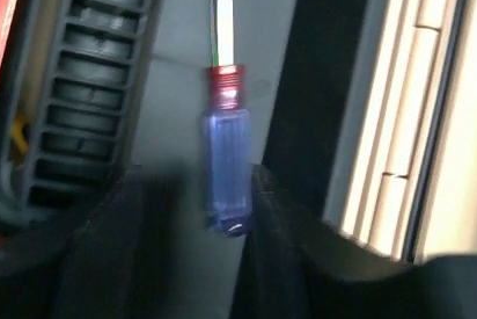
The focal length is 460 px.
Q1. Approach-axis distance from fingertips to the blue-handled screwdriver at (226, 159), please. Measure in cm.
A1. 3.1

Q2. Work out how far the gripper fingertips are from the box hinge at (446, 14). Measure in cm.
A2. 11.3

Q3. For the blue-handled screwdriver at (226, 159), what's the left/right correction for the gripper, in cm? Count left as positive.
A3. -1.1

